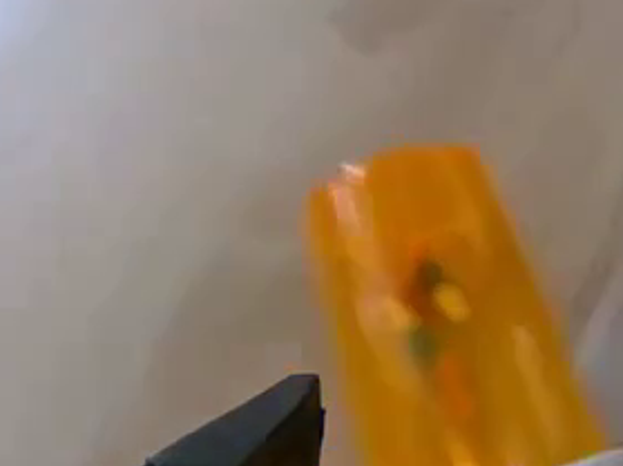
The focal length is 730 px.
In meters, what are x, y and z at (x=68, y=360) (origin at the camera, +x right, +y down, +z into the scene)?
(-0.052, 0.028, 0.167)

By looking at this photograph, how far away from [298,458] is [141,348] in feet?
0.268

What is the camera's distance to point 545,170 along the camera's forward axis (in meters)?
0.316

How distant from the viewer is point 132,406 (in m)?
0.161

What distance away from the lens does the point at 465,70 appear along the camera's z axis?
1.109 feet

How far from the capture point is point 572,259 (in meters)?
0.299

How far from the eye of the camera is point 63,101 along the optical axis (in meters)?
0.190

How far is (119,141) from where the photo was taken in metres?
0.183

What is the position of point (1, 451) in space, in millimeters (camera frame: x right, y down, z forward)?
(-64, 47, 163)

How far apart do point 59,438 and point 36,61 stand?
93 mm

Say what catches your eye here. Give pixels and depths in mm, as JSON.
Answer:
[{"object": "shelf", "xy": [65, 192], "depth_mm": 181}]

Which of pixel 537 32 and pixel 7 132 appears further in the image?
pixel 537 32

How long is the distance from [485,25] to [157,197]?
0.225m

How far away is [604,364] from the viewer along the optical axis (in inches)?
11.08

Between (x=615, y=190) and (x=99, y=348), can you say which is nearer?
(x=99, y=348)

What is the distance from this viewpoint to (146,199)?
0.177 meters

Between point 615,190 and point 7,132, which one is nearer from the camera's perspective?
point 7,132

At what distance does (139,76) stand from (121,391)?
0.076m
